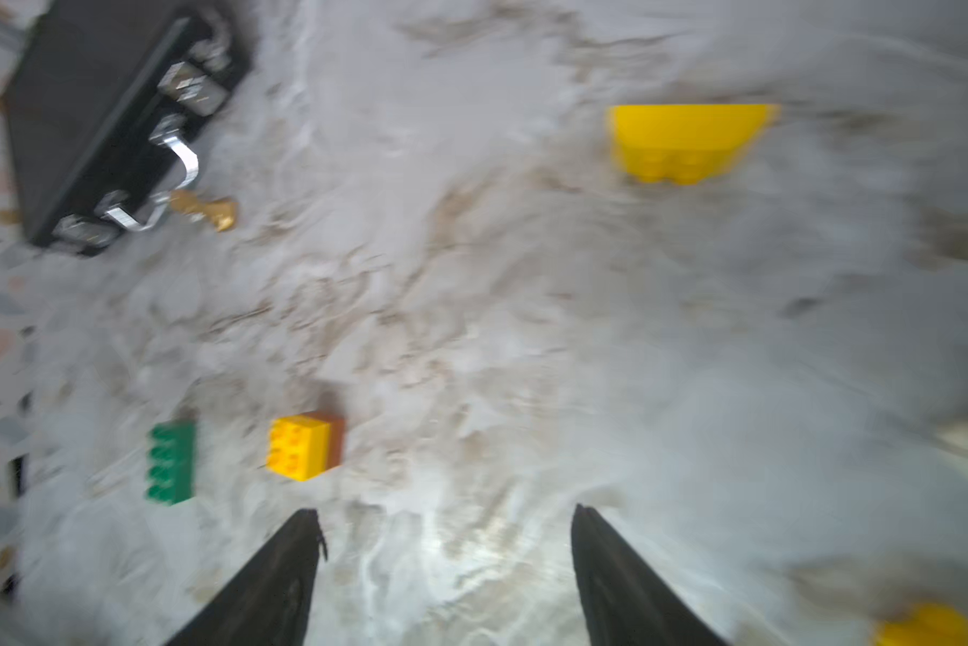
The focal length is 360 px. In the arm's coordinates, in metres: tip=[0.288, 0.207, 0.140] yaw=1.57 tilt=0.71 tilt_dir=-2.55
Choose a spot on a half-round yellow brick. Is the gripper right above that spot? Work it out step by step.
Half-round yellow brick: at (686, 142)
Where the gripper would land: (544, 439)
Offset right in the picture ≈ 0.073 m
Offset up in the picture ≈ 0.133 m
Picture right, in the arm's axes = (cos(yaw), sin(yaw)) = (cos(1.57), sin(1.57)) = (0.001, 1.000)
Picture up, in the arm's axes = (-sin(yaw), cos(yaw)) = (-1.000, 0.001)
Move = offset right * picture right + offset up * picture up = 0.073 * (0.001, 1.000) + 0.133 * (-1.000, 0.001) = (-0.133, 0.073) m
Target = tip + move = (0.288, 0.207) + (-0.133, 0.073) = (0.155, 0.280) m
Distance to move = sqrt((-0.133)^2 + 0.073^2) = 0.152 m
Lined up (within 0.02 m)? 0.152 >= 0.02, so no
